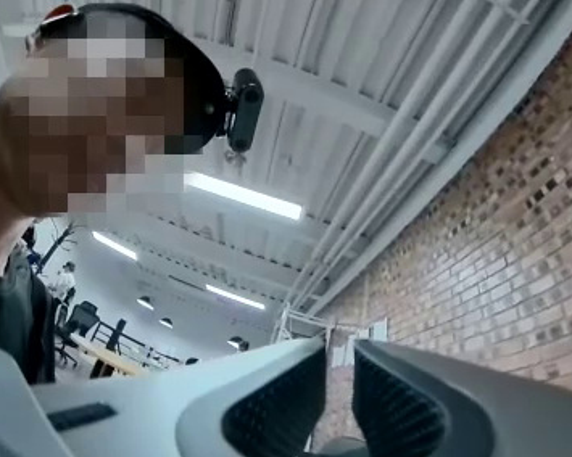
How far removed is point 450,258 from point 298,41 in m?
1.87

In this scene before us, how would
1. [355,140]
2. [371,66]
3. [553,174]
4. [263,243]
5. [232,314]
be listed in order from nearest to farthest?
[553,174]
[371,66]
[355,140]
[263,243]
[232,314]

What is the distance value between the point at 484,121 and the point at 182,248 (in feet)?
14.94

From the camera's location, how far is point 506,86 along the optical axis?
0.96m

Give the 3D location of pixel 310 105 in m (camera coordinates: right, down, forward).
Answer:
(0.154, -0.922, 1.687)

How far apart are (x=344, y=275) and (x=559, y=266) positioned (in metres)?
2.77

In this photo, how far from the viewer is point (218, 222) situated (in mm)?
3871

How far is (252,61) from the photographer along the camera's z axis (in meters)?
1.64

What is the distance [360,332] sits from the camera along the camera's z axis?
208.1 centimetres

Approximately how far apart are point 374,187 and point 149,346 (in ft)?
15.66

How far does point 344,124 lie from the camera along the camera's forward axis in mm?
1978

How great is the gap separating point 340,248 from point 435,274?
1481mm

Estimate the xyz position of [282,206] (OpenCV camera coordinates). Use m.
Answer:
(-0.032, -0.196, 2.213)

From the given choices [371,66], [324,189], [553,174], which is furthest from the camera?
[324,189]

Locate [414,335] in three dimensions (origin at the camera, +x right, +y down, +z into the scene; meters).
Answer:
(0.745, 0.663, 1.258)

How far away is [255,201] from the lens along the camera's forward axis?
2.28 meters

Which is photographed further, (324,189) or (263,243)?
(263,243)

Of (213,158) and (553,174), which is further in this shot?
(213,158)

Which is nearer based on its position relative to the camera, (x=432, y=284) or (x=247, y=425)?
(x=247, y=425)

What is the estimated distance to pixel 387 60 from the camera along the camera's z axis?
143.6 cm

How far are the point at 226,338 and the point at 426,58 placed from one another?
209.46 inches

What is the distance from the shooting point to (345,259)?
3.39 metres

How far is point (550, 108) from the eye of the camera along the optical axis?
614 millimetres
